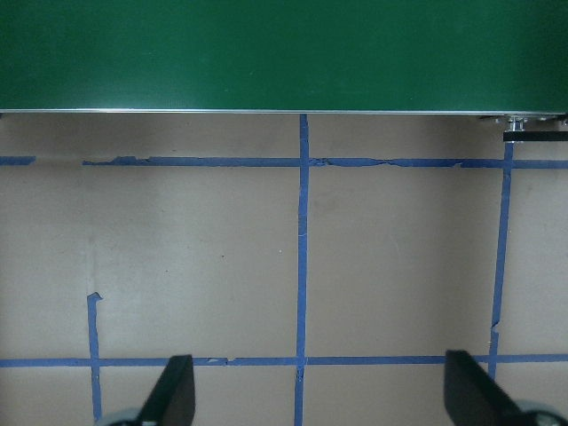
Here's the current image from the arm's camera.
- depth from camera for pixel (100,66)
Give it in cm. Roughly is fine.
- Pixel (100,66) sits about 38 cm away.
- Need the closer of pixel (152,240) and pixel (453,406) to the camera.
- Pixel (453,406) is nearer.
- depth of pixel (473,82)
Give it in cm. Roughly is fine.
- 40 cm from the camera.
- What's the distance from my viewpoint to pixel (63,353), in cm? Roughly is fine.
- Its depth is about 49 cm.
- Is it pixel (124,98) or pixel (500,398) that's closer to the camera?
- Pixel (500,398) is nearer the lens.
